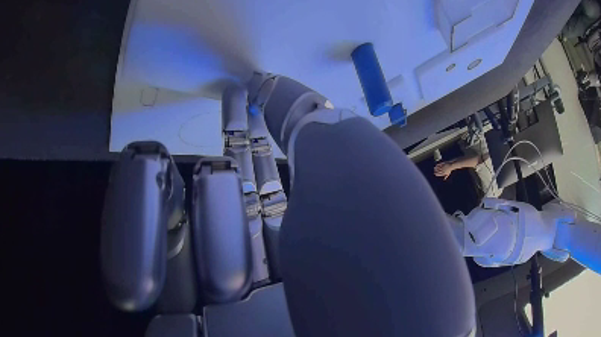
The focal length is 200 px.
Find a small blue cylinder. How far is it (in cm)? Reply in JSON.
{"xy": [374, 85], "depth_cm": 12.3}
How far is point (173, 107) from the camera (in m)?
0.14
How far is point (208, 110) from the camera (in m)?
0.16
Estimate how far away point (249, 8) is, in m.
0.09
